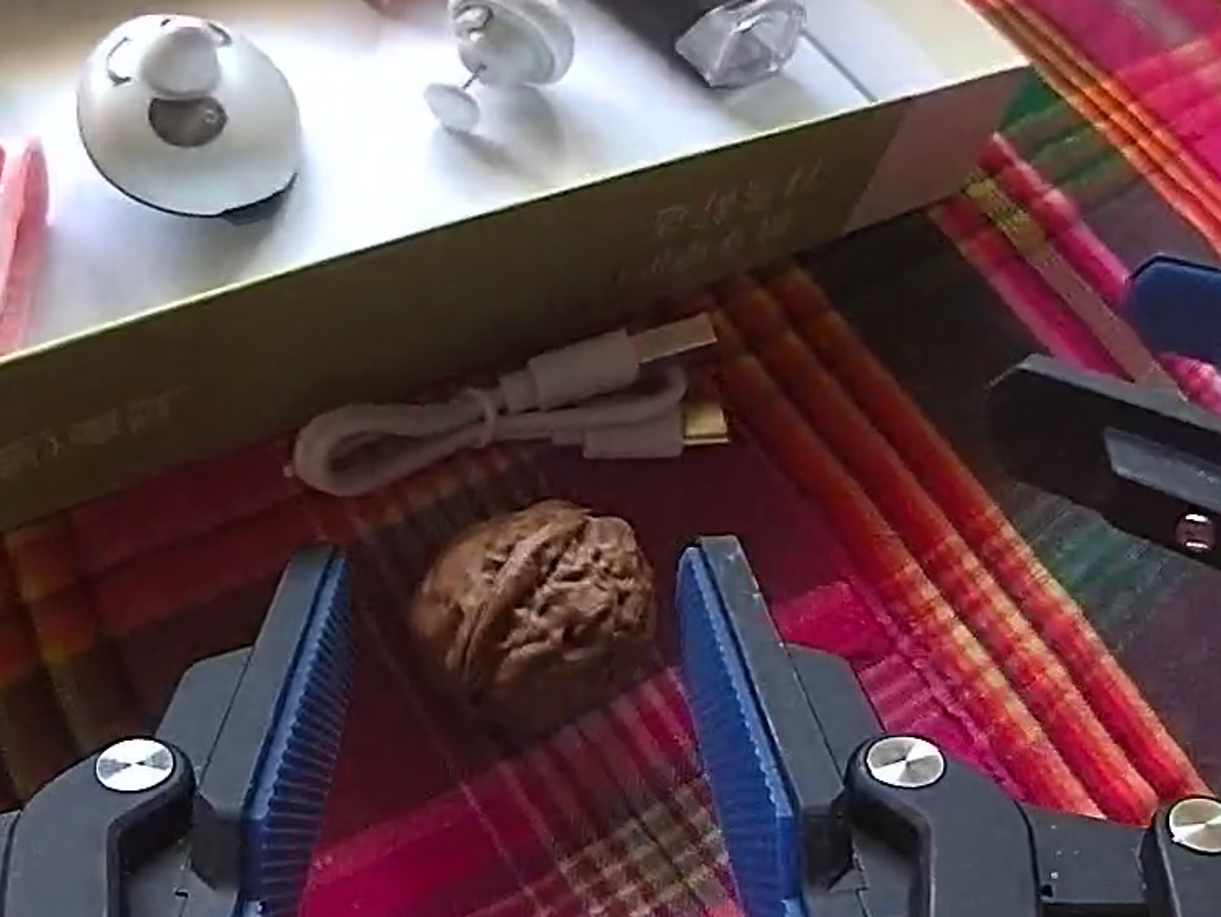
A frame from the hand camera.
Suppose the robot wants the green box at (248,342) to leave its view as fast as possible. Should it rotate the camera left or right?
right
When the loose walnut is spotted before the white domed gadget during a straight side-to-side glance across the photo, toward which side, left or right, is the glance moving?
left
Suppose the loose walnut stays put and the white domed gadget gets nudged toward it. Seen from the camera, does the white domed gadget slide right or left?
right
Viewing this photo on a small screen that starts at the top and scrolls down, which of the loose walnut or the white domed gadget comes into view first?
the white domed gadget
Would the green box at (248,342) sit on the left once the photo is rotated through 180 degrees?
no
